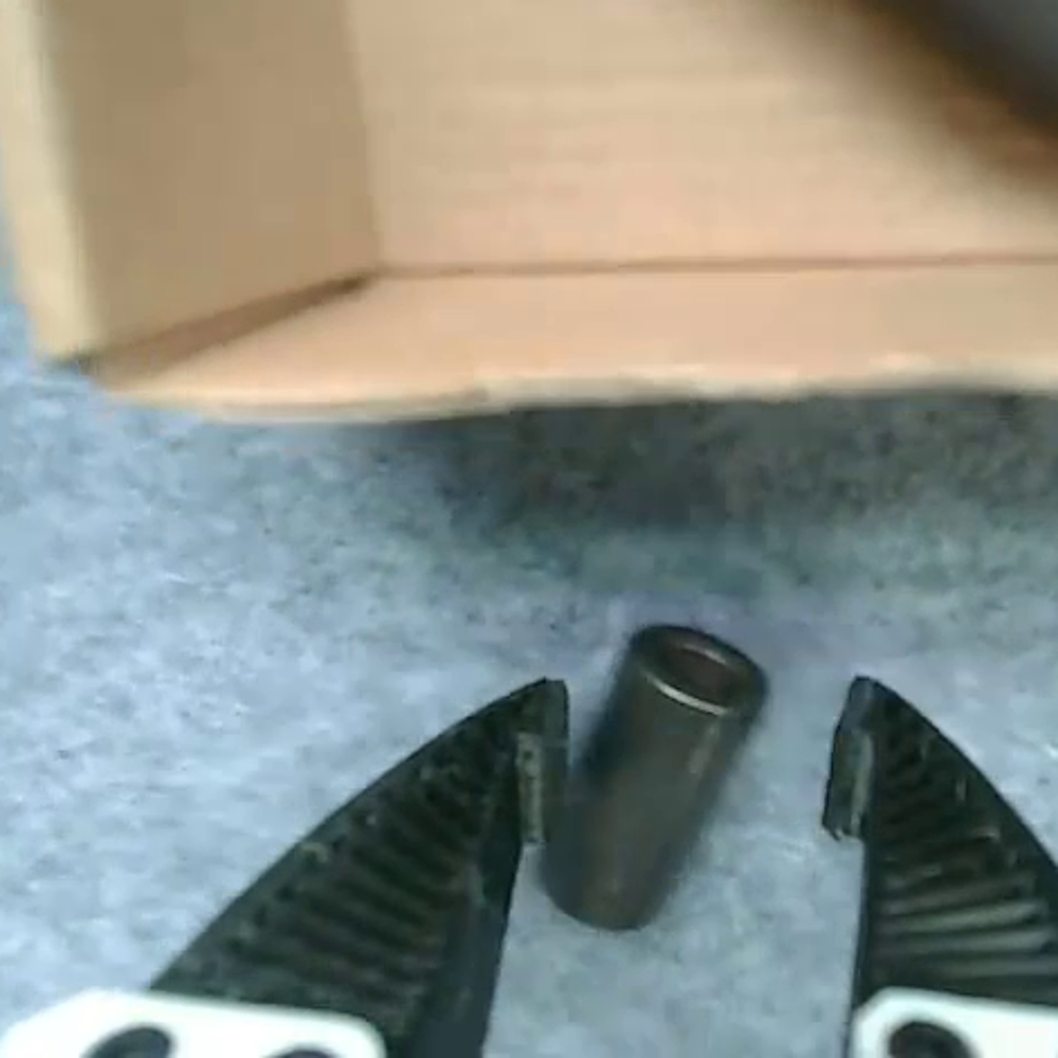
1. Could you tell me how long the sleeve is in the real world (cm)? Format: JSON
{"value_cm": 3.7}
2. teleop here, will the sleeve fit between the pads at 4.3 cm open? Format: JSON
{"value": true}
